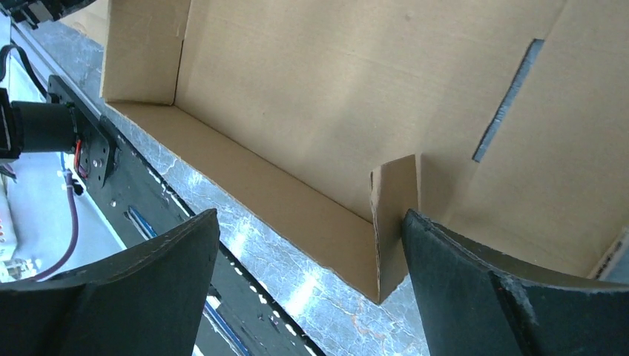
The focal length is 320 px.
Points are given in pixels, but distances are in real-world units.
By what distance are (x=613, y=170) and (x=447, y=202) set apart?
0.222 ft

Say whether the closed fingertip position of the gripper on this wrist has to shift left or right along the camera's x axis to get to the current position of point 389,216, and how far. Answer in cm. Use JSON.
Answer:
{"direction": "right", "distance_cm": 3.6}

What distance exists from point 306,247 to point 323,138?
0.273 feet

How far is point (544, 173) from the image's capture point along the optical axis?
0.146 m

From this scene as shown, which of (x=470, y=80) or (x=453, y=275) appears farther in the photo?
(x=470, y=80)

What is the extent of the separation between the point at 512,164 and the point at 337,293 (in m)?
0.134

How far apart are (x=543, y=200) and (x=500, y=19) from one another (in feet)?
0.284

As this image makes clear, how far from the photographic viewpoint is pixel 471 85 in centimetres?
15.9

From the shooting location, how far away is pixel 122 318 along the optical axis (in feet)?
0.241

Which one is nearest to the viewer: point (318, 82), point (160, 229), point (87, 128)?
point (318, 82)

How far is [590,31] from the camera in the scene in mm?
132

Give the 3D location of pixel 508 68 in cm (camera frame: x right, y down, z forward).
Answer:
(9.2, -5.2, 14.9)

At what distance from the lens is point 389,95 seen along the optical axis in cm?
18.3

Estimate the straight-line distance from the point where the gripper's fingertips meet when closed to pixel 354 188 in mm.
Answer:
61

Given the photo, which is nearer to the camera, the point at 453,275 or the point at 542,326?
the point at 542,326

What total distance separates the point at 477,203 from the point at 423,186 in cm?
2.8

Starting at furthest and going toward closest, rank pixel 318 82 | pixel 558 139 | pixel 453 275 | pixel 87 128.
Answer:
1. pixel 87 128
2. pixel 318 82
3. pixel 558 139
4. pixel 453 275

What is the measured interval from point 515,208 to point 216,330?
0.272 m

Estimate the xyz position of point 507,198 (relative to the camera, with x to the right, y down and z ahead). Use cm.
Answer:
(9.5, 0.9, 15.5)

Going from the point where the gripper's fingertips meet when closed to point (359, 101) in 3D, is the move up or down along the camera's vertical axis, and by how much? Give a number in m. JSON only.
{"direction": "up", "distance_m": 0.064}

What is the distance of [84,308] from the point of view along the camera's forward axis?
6.1 centimetres

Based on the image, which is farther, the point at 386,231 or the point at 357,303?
the point at 357,303

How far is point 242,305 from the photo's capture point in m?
0.278

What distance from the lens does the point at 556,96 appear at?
140 mm

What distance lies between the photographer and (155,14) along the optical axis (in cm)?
25.4

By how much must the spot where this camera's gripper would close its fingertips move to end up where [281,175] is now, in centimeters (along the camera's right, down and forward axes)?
(-2.1, -1.9, 7.7)

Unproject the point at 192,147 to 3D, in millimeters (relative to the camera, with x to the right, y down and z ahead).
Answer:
(-84, -22, 223)
